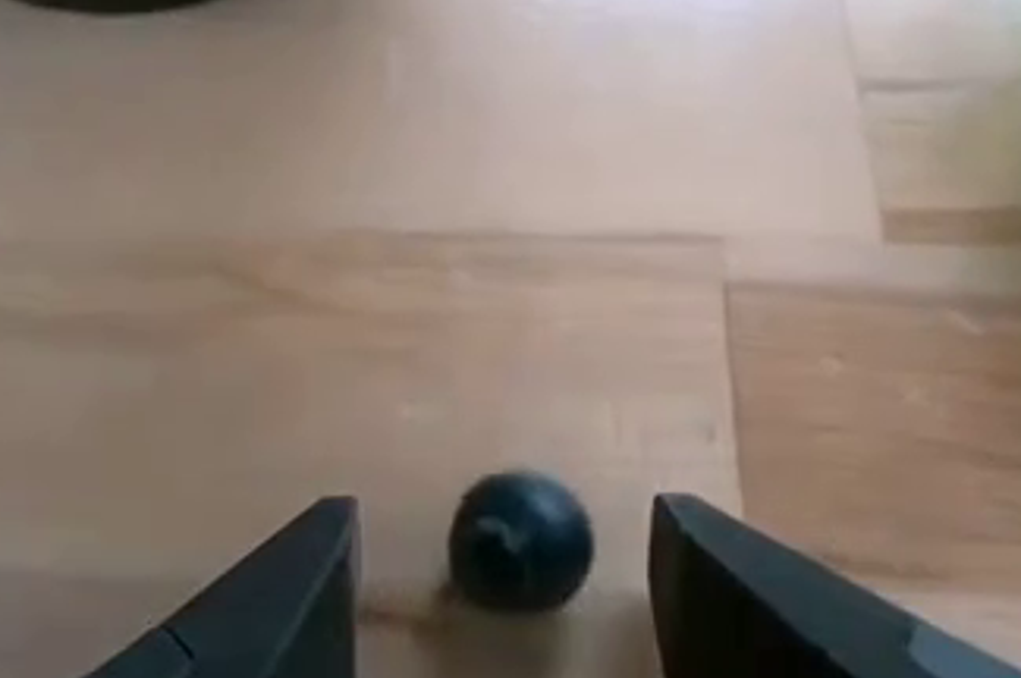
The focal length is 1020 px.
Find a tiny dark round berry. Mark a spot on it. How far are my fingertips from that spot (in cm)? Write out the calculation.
Where the fingertips would meet: at (519, 536), depth ~ 10.9 cm
Tiny dark round berry: at (516, 538), depth ~ 10.5 cm
Ahead = object depth - fingertip depth = 10.5 - 10.9 = -0.4 cm
Right of the fingertips ~ -0.1 cm
Down from the fingertips ~ -0.1 cm
Total distance = sqrt(ahead**2 + right**2 + down**2) = sqrt((-0.4)**2 + (-0.1)**2 + (-0.1)**2) = 0.4 cm
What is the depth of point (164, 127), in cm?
13.6
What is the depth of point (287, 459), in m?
0.120
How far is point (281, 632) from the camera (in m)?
0.073
